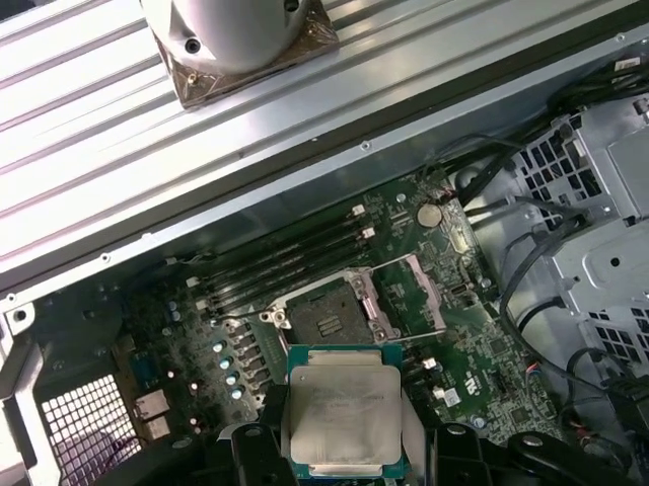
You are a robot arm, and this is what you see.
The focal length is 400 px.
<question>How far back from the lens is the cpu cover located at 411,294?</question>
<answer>Around 13.3 in.</answer>
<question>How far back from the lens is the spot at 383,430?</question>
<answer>Around 6.0 in.</answer>
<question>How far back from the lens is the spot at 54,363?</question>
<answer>Around 8.9 in.</answer>
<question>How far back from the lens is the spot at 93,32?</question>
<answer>Around 15.1 in.</answer>
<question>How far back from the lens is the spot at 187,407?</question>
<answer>Around 13.1 in.</answer>
